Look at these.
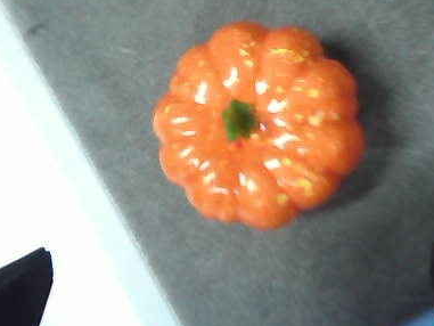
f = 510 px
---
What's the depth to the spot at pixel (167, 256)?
It's 0.246 m away.
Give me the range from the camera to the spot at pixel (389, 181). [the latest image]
About 0.221 m from the camera.
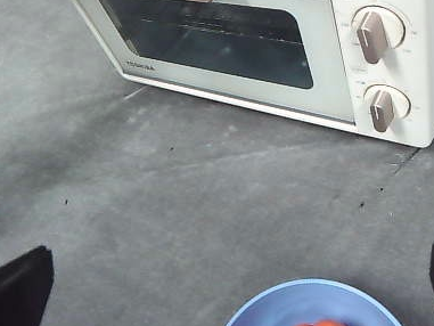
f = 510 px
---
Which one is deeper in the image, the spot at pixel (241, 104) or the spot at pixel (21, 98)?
Looks like the spot at pixel (21, 98).
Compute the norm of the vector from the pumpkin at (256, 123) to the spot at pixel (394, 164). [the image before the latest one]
I get 0.072 m.
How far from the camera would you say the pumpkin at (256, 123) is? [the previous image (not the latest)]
Looks like 0.188 m.
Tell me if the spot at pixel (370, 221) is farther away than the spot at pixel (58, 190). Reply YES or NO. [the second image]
NO
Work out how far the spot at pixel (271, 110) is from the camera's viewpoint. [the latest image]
The spot at pixel (271, 110) sits about 0.504 m away.
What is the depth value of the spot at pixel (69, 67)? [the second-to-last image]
That's 0.260 m.
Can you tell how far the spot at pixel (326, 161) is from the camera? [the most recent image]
Estimated at 0.477 m.
